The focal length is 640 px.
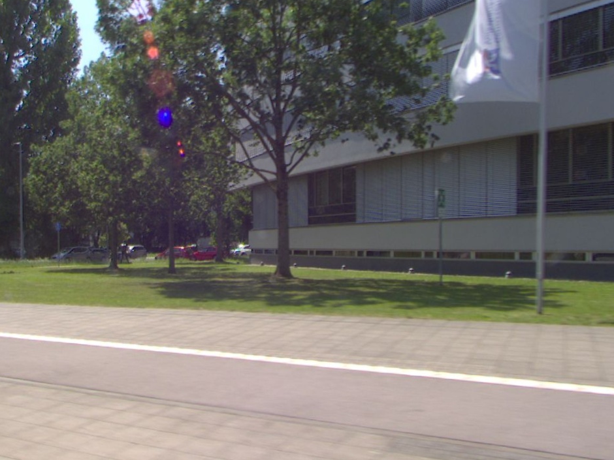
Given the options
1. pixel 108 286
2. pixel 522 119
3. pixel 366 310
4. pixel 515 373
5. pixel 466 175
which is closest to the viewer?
pixel 515 373

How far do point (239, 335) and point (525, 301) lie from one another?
691 centimetres

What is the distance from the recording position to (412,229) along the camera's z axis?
27373 millimetres

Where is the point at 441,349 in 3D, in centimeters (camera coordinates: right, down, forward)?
(152, 133, 767)

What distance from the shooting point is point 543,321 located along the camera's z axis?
9.76 meters

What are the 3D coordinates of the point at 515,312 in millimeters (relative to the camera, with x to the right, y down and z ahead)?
(3318, 1305, 11070)

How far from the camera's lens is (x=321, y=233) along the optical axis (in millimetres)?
32839

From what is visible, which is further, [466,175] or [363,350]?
[466,175]

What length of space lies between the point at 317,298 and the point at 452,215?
1372cm

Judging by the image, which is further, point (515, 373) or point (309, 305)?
point (309, 305)

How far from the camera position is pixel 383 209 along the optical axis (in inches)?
1139

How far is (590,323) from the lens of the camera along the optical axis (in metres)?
9.62

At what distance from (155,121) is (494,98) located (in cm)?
994

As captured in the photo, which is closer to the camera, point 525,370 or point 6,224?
point 525,370

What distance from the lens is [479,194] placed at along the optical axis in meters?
24.9

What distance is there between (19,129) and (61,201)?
33.7 meters

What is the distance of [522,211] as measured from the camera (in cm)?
2364

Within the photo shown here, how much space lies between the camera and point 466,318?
10123mm

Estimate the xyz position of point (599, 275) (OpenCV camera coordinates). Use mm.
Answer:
(8919, 1402, 21531)

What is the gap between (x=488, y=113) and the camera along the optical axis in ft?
77.9

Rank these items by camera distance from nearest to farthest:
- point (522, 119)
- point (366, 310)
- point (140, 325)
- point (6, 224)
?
point (140, 325), point (366, 310), point (522, 119), point (6, 224)

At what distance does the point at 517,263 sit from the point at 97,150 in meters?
18.8

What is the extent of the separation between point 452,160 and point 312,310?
16278 mm
